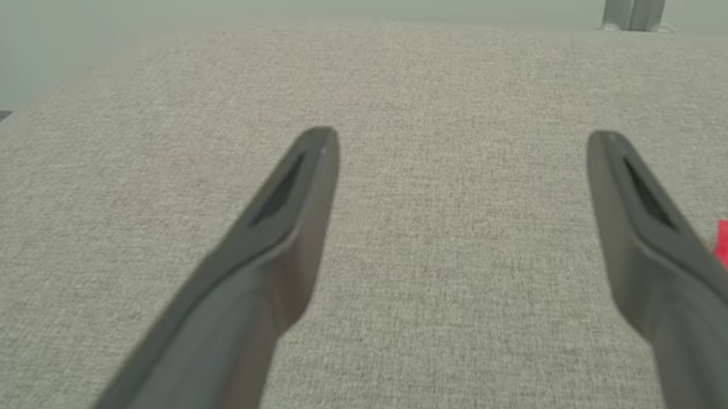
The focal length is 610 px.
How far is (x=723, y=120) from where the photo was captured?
1.025 feet

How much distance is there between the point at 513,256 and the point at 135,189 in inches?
7.35

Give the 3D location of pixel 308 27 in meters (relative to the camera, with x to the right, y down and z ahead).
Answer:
(-0.043, -0.137, 0.461)

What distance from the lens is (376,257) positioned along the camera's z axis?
0.259 meters

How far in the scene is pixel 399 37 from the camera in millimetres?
431

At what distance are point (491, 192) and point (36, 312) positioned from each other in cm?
19.5

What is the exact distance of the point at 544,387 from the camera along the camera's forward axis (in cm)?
21.1

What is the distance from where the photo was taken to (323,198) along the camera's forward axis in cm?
9.5

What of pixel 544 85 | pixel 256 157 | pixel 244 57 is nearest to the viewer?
pixel 256 157

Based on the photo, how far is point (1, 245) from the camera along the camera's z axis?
0.295 metres

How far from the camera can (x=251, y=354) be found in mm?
76

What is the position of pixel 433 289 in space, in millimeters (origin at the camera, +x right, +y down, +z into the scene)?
(28, 33, 245)

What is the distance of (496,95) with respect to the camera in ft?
1.135

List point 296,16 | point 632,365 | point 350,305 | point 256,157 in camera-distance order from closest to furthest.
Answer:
point 632,365 < point 350,305 < point 256,157 < point 296,16

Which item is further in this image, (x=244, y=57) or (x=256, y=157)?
(x=244, y=57)

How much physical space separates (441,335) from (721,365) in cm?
16.9

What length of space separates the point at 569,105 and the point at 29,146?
0.308 m

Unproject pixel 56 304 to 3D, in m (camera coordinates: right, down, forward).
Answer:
(-0.122, 0.039, 0.263)

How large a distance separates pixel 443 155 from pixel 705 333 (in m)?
0.241

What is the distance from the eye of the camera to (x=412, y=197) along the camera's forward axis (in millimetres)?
284

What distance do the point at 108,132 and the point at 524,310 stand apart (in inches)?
10.07

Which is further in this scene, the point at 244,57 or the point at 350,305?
the point at 244,57
